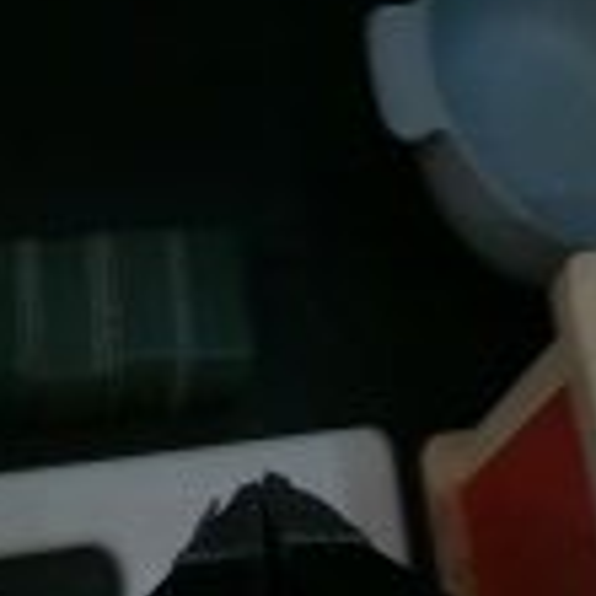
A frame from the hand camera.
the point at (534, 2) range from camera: 0.37 m
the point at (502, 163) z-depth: 0.35 m
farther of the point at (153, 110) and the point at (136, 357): The point at (153, 110)
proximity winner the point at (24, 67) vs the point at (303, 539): The point at (303, 539)
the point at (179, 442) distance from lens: 0.29 m
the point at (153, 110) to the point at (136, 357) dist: 0.10 m
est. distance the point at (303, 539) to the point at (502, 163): 0.26 m
